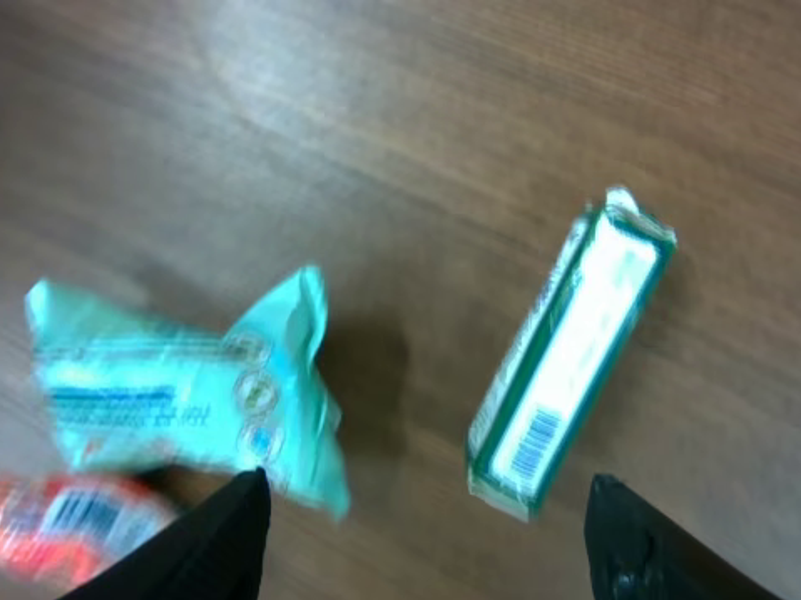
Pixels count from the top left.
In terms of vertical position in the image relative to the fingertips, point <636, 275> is further up.
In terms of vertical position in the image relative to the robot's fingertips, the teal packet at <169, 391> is further up.
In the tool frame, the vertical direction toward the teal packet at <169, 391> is down.
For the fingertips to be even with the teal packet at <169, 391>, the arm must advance 7.2 centimetres.
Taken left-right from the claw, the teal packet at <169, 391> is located 8.2 centimetres to the left.
